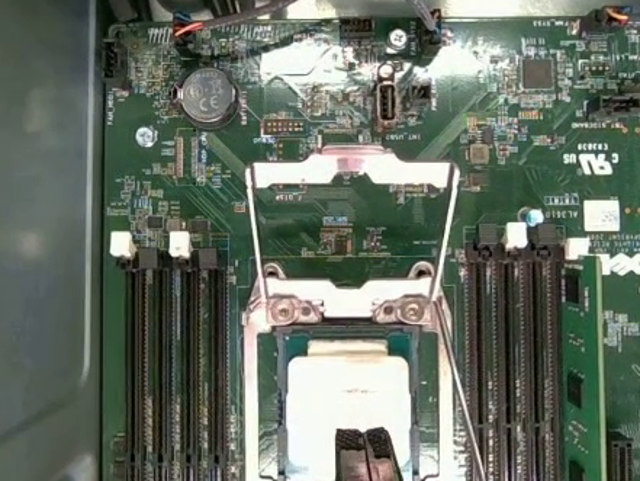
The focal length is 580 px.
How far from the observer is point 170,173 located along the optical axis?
21.3 centimetres

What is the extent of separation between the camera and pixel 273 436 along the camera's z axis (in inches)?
8.32

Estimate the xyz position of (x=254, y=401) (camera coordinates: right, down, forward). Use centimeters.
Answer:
(-2.4, 5.8, 21.1)

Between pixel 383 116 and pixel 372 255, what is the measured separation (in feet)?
0.164

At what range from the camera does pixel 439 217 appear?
21.1 centimetres

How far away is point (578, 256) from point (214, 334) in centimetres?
12.9

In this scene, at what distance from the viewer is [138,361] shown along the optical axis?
20.7 cm

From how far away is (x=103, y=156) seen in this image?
215 mm

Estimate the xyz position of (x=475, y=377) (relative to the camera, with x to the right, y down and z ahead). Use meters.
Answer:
(0.056, 0.049, 0.208)

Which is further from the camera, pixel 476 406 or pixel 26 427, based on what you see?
pixel 476 406

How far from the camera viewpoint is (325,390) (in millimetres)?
204

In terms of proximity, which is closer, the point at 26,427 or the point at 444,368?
the point at 26,427

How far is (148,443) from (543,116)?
188 millimetres

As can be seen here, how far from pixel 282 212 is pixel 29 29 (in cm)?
10.0

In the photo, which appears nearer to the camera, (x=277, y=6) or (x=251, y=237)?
(x=277, y=6)

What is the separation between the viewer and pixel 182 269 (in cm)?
20.6

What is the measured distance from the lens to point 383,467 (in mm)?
131

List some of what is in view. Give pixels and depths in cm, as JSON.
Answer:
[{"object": "motherboard", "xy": [556, 147], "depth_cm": 21.0}, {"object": "cpu cover", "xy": [353, 164], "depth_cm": 16.0}]
